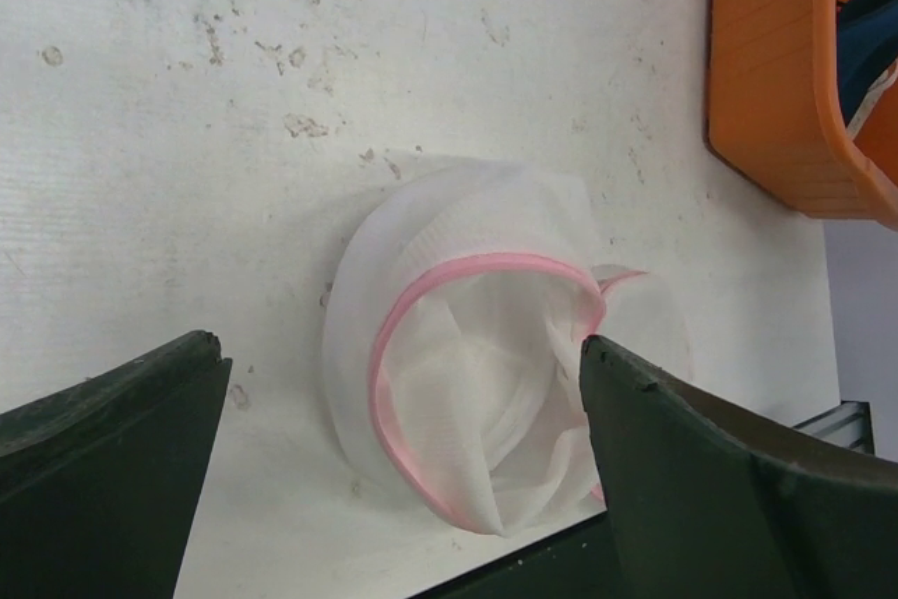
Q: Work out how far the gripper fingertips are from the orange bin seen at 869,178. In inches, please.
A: 17.7 inches
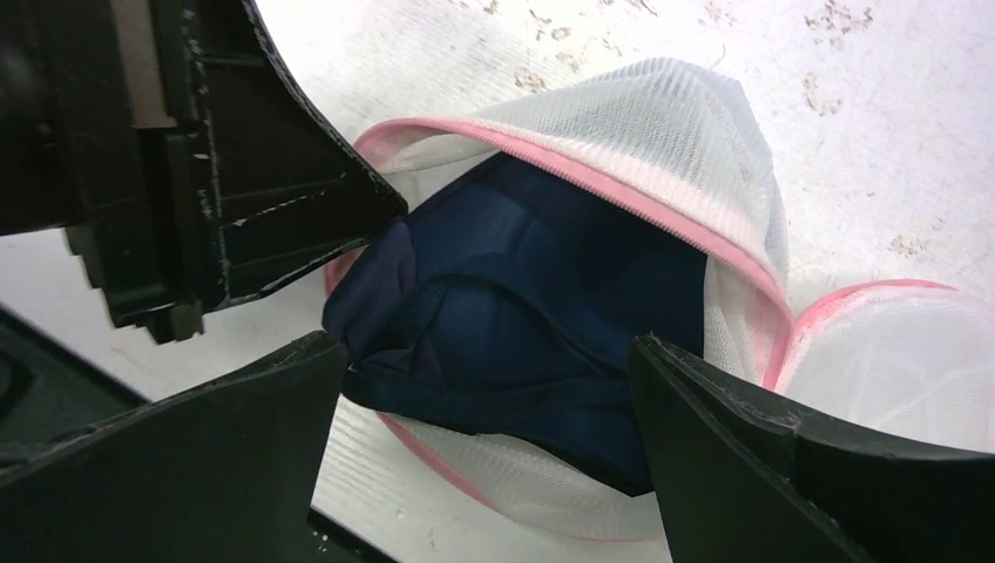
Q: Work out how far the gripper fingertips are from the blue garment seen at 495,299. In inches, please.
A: 1.0 inches
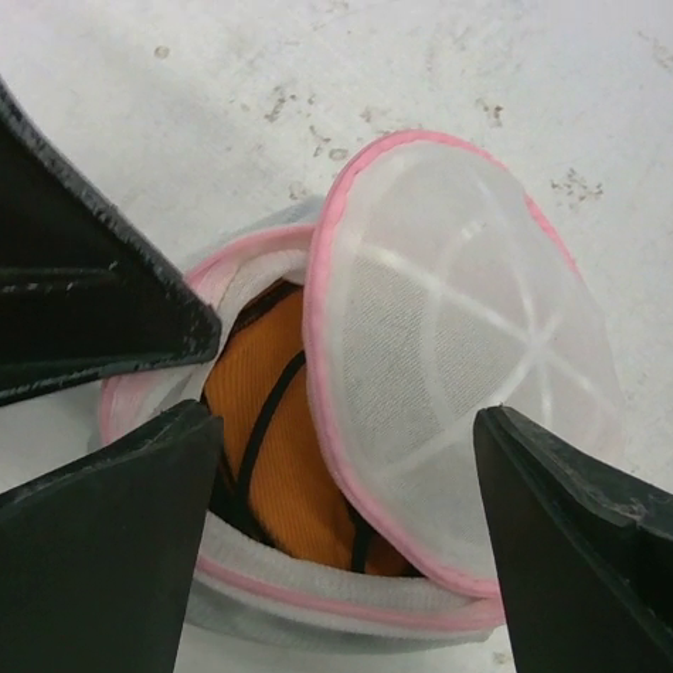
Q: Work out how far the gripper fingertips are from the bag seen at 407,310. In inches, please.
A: 1.6 inches
